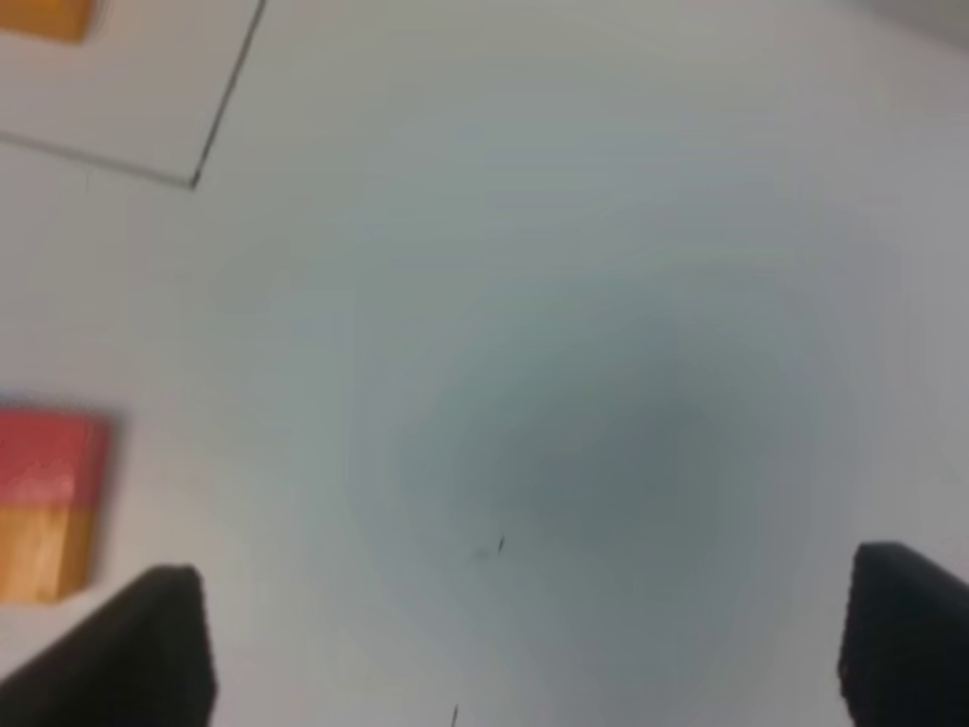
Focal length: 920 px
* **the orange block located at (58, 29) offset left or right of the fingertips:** 19.3 cm to the left
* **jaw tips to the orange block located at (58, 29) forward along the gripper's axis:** 37.1 cm
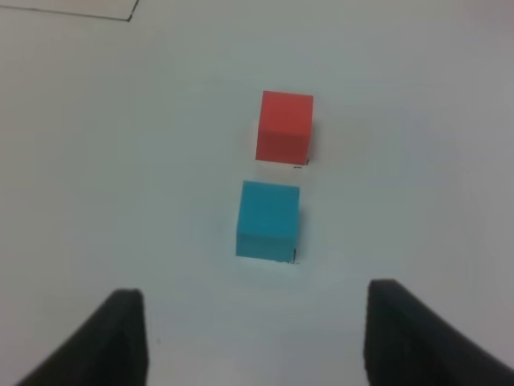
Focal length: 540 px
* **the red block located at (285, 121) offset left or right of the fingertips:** 4.7 cm to the right
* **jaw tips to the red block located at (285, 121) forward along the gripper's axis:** 29.6 cm
